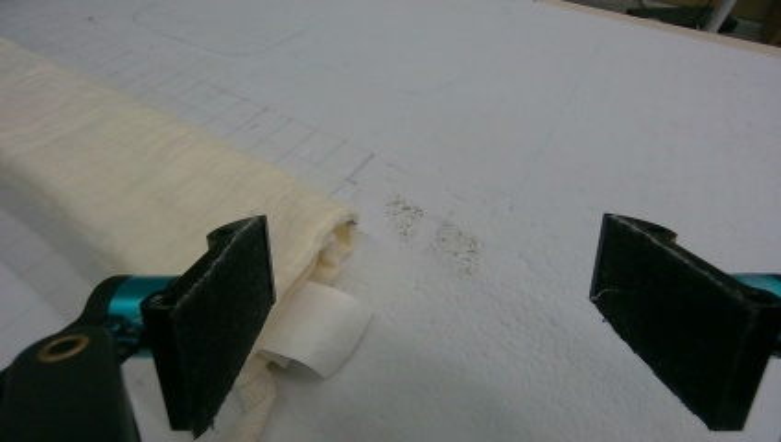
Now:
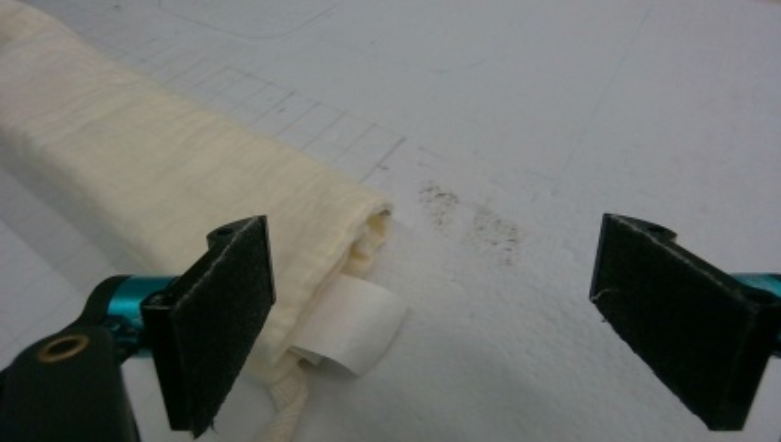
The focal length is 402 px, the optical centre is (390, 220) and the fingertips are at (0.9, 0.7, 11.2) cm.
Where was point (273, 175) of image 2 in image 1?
[244, 187]
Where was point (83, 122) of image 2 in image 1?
[55, 135]
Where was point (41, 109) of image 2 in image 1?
[12, 123]
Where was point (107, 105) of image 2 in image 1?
[80, 117]
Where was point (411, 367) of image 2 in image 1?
[375, 369]
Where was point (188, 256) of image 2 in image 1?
[161, 265]
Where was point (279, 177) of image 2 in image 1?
[249, 189]
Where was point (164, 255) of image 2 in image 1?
[137, 263]
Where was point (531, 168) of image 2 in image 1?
[491, 184]
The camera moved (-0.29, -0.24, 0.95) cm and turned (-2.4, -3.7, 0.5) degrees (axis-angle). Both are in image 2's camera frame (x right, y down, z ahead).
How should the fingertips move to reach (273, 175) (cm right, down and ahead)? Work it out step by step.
Same point in image 1: (244, 187)
Lens distortion: small
Without the rotation = (244, 187) rotated by (2.4, 3.7, -0.5) degrees = (272, 172)
Parallax in y = 172 − 175 = -3 px, too small to triangulate
Depth ≈ 16.6 cm
Right of the camera = (x − centre x) × depth / focal length = (273 − 390) × 16.6 / 402 = -4.8 cm
Down from the camera = (y − centre y) × depth / focal length = (175 − 220) × 16.6 / 402 = -1.9 cm
Offset = (right, down, depth) − fingertips = (-4.8, -1.9, 16.6) − (0.9, 0.7, 11.2) = (-5.7, -2.6, 5.4) cm
Would closing now pinch that exact spot? no
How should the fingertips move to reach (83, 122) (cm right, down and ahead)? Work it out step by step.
Same point in image 1: (55, 135)
Lens distortion: small, but there's too little parallax to triangulate reliably
Depth ≈ 18.7 cm
Right of the camera = (x − centre x) × depth / focal length = (83 − 390) × 18.7 / 402 = -14.3 cm
Down from the camera = (y − centre y) × depth / focal length = (122 − 220) × 18.7 / 402 = -4.6 cm
Offset = (right, down, depth) − fingertips = (-14.3, -4.6, 18.7) − (0.9, 0.7, 11.2) = (-15.2, -5.3, 7.5) cm
Would closing now pinch that exact spot? no
